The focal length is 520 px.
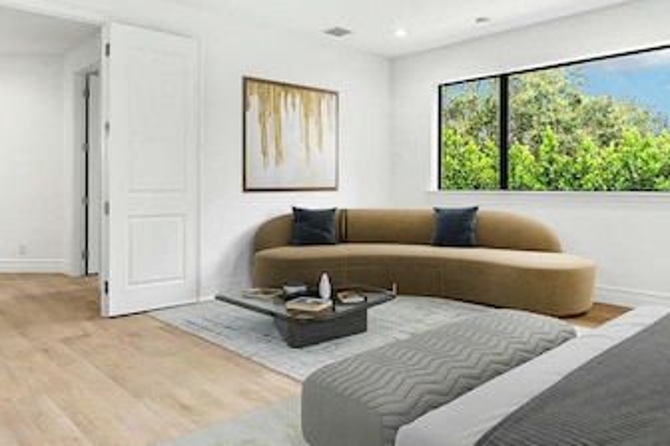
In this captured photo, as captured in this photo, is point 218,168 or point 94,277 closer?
point 218,168

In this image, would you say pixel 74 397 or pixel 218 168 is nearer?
pixel 74 397

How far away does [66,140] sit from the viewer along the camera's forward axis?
676 centimetres

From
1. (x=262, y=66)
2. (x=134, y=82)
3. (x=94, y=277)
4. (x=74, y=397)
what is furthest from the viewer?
(x=94, y=277)

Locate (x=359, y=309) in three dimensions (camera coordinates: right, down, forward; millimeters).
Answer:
(194, 573, 3568)

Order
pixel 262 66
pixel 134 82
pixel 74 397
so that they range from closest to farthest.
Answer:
pixel 74 397, pixel 134 82, pixel 262 66

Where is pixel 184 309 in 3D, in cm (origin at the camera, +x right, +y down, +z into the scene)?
(-127, 74, 484)

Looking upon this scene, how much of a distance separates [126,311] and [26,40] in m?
3.64

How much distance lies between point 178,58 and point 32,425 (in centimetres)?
324

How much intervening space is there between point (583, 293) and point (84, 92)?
5975 mm

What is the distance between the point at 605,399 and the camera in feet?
4.63

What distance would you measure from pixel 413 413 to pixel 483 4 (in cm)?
401

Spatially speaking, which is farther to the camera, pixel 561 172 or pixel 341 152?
pixel 341 152

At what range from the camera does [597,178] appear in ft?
15.7

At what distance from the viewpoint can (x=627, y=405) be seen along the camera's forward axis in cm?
137

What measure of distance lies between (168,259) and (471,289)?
273 centimetres

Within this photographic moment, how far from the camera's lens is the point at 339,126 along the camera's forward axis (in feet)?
20.3

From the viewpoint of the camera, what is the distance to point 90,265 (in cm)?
678

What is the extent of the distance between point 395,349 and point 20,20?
524 centimetres

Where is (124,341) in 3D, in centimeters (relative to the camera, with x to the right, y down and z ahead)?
(-143, 81, 393)

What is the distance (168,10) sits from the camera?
15.9 feet

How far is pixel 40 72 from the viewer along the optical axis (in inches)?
270

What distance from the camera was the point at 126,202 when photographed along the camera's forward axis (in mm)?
4629
